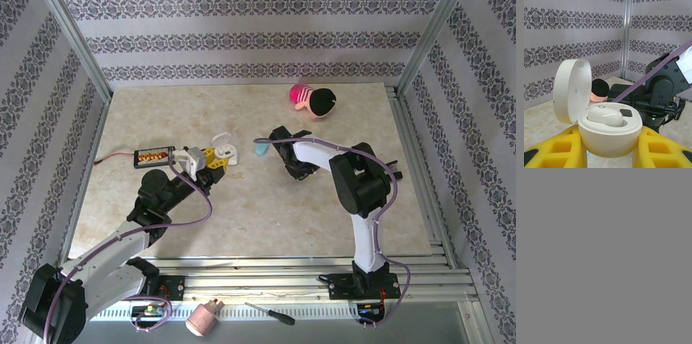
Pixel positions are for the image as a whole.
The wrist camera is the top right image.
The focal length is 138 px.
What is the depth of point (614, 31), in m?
0.801
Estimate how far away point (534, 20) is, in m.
0.491
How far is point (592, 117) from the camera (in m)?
0.078
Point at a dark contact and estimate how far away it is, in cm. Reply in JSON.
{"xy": [625, 112], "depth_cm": 9.3}
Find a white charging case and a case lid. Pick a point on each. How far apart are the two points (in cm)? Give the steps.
White charging case: pixel (611, 138), depth ≈ 6.7 cm
Case lid: pixel (570, 89), depth ≈ 7.2 cm
Offset in the image plane ≈ 3.2 cm
Depth offset = 7.2 - 6.7 = 0.5 cm
Total distance = √(offset in the image plane² + depth offset²) = √(3.2² + 0.5²) = 3.2 cm
